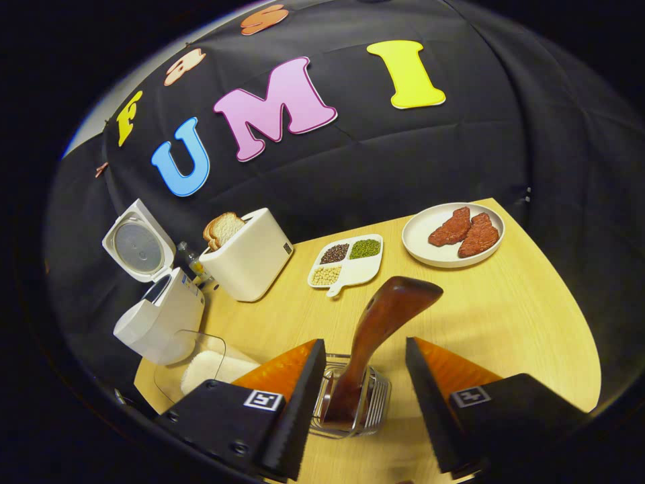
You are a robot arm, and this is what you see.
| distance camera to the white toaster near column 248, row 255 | 48 cm |
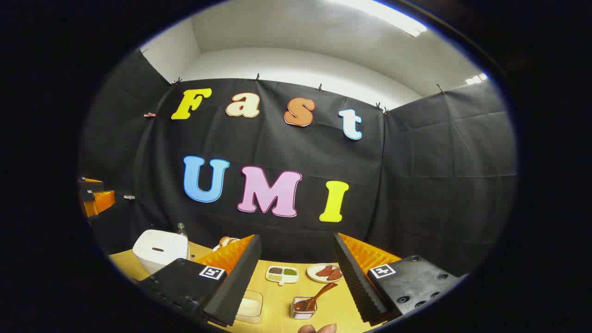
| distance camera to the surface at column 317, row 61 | 133 cm |
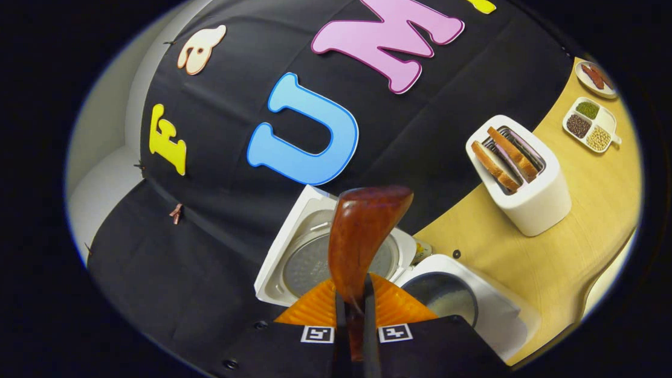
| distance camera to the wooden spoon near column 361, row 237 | 8 cm |
